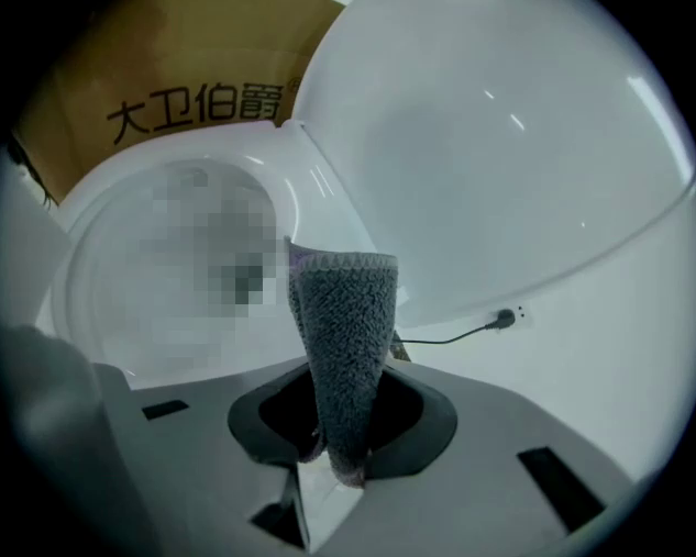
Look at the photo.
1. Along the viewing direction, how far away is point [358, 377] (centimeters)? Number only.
6.4
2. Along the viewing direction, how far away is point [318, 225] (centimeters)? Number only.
20.9
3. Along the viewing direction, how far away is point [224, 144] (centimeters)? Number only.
17.8
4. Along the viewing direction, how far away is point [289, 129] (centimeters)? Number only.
18.3
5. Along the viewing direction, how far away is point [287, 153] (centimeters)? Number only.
19.2
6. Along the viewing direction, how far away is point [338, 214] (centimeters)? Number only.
20.3
